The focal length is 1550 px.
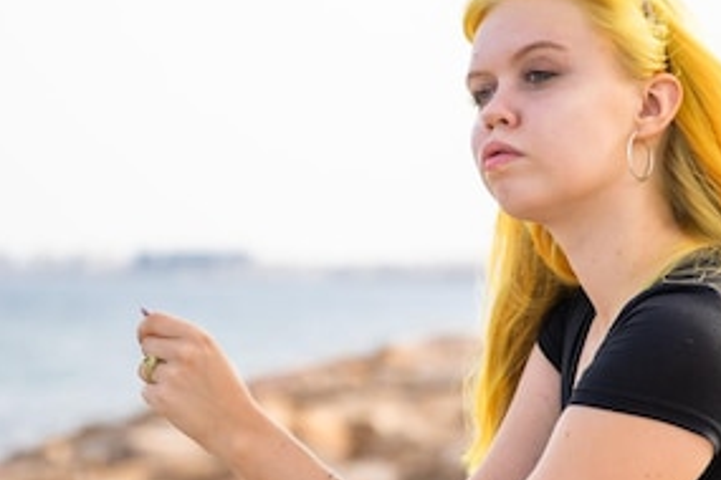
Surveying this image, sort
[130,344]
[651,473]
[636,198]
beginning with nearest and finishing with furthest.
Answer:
[651,473] < [636,198] < [130,344]

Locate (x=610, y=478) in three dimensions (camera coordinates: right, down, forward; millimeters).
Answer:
(247, 237, 1554)

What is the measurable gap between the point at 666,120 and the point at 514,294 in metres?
0.46

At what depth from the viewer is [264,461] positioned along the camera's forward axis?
1578 mm

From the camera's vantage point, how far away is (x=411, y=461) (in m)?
11.2

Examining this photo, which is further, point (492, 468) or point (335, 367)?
point (335, 367)

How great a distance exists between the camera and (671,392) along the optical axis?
5.14 feet

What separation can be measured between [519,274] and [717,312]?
0.62m

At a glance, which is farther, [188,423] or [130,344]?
[130,344]

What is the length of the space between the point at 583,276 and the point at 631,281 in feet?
0.23

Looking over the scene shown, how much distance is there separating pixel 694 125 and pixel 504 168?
10.6 inches

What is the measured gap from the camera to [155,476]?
44.3ft

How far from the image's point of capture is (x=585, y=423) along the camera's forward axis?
5.15ft

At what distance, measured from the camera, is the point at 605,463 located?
1552 millimetres

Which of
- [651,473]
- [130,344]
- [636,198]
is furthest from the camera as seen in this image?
[130,344]

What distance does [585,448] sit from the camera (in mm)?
1562

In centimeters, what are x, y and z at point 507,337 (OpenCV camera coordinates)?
(21, 14, 226)

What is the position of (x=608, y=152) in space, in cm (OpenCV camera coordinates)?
(29, -10, 183)

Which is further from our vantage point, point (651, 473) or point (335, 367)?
point (335, 367)

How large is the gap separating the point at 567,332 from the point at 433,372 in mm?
20247

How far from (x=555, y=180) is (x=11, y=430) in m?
29.2

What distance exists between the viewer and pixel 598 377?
1595mm

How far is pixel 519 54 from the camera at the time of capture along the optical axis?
1.81 meters
